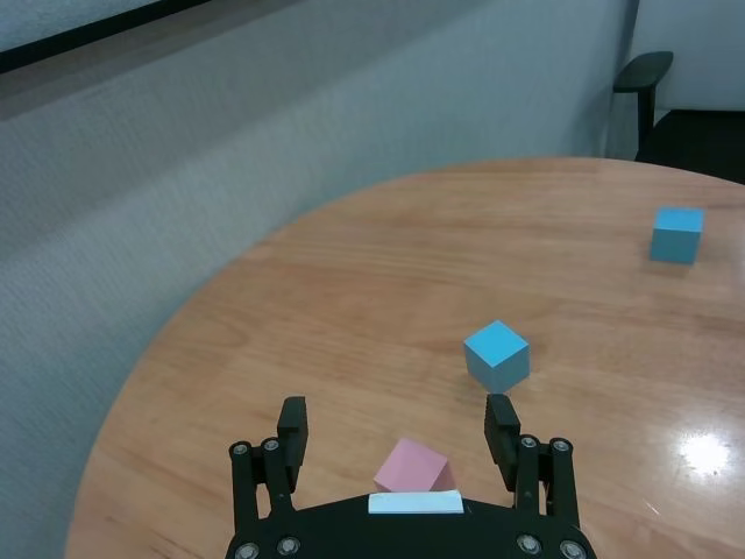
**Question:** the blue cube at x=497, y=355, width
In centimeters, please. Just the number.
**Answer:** 4.2

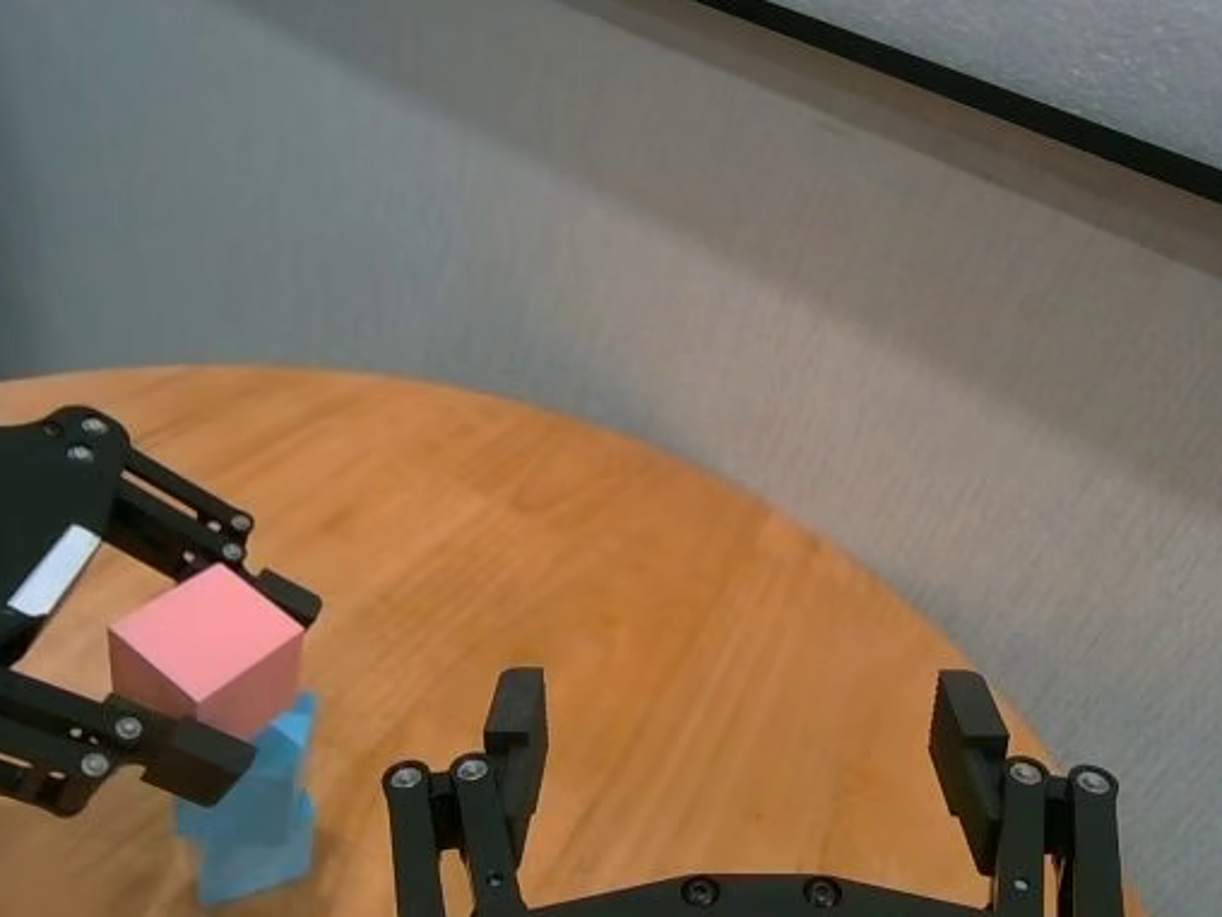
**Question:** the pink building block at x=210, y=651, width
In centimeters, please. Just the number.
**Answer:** 4.1

